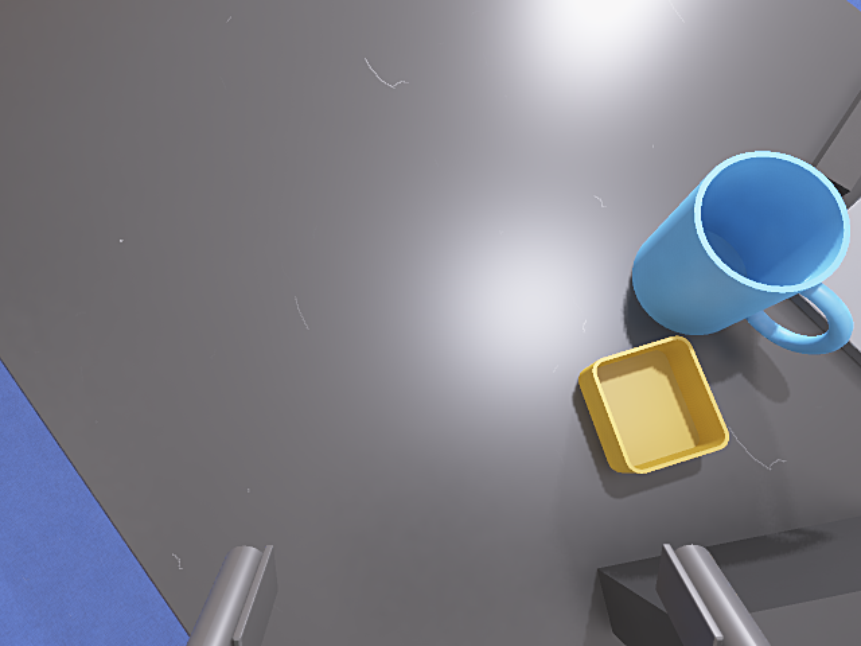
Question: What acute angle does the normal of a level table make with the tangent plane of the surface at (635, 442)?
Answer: 90 degrees

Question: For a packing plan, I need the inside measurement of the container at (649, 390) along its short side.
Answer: 0.054 m

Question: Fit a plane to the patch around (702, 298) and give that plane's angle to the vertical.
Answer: 0 degrees

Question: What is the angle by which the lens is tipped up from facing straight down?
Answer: 14 degrees

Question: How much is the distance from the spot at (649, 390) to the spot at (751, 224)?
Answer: 0.115 m

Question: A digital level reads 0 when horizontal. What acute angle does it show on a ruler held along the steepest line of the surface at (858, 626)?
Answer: 0 degrees

